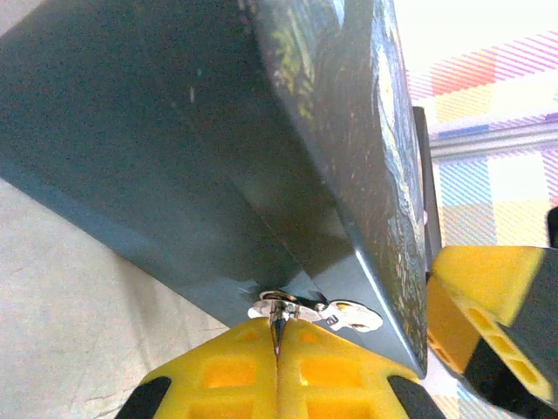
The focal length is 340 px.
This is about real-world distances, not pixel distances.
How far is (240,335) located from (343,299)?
28mm

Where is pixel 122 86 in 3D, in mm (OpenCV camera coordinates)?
(-22, -18, 50)

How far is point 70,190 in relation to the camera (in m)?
0.076

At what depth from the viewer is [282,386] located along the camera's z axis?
6.0 centimetres

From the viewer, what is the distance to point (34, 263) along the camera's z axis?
0.081 m

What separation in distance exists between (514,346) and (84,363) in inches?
5.66

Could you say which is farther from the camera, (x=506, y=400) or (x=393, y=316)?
(x=506, y=400)

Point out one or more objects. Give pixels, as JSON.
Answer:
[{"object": "padlock", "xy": [296, 312]}]

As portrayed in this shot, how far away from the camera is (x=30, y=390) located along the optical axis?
79 millimetres

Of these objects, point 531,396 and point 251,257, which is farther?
point 531,396

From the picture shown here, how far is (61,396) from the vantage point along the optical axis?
0.085m

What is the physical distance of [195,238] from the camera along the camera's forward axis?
3.25 inches

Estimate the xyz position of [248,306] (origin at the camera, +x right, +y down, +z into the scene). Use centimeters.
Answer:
(-0.9, 3.2, 11.5)

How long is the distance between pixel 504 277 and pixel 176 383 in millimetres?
127

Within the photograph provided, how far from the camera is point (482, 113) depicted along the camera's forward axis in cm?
61.3

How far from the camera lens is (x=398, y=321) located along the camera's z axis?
97mm

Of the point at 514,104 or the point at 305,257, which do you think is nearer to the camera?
the point at 305,257

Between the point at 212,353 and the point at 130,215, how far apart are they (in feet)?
0.119
